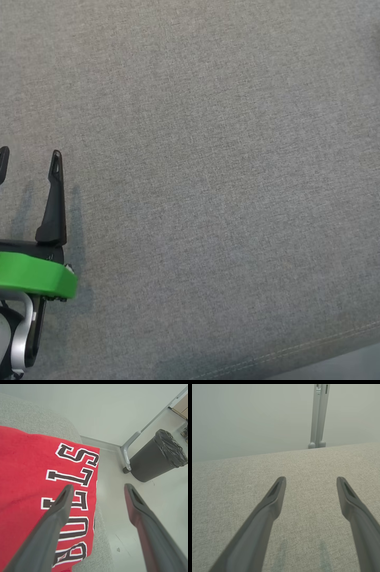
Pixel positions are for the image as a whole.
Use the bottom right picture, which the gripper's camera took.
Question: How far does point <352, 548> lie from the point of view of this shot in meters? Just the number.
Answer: 0.15

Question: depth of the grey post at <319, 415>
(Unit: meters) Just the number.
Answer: 0.58

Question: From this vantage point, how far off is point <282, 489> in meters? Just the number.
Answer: 0.09

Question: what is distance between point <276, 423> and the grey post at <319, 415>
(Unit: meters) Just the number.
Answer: 0.21

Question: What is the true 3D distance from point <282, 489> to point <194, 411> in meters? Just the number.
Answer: 0.58

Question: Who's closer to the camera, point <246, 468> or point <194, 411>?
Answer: point <246, 468>

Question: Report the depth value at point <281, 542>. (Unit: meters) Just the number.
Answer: 0.16

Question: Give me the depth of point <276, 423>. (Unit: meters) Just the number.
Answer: 0.57

